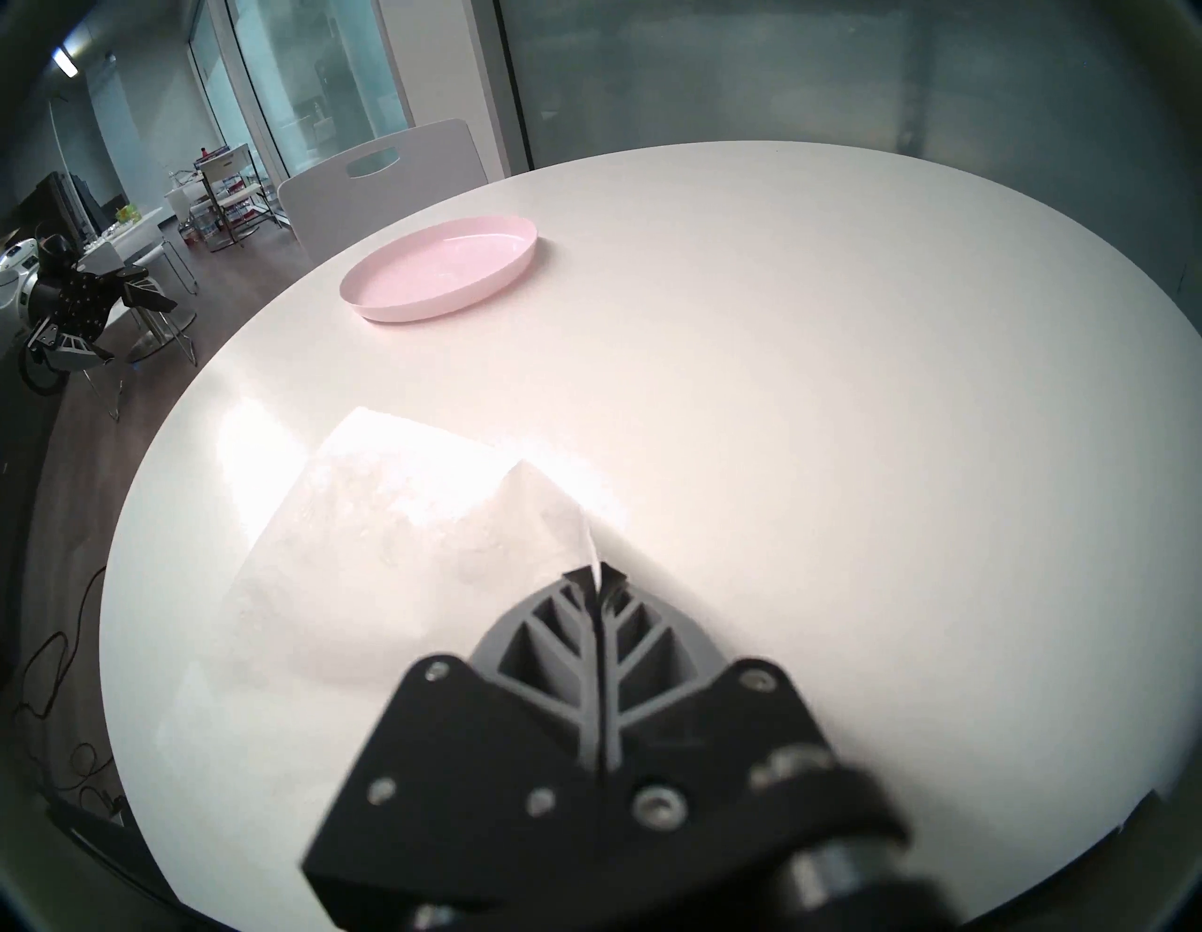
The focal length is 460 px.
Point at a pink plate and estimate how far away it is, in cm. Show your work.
Location: (444, 267)
Edge pixels: (344, 299), (536, 238)
Size in the image = √((536 − 344)² + (299 − 238)²) = 201 px
Real size ≈ 18.3 cm
Depth = focal length × real size / size in the image = 460 × 18.3 / 201 = 41.9 cm
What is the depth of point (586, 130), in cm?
100.1
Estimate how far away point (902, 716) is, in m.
0.127
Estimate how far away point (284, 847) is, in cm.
12.0
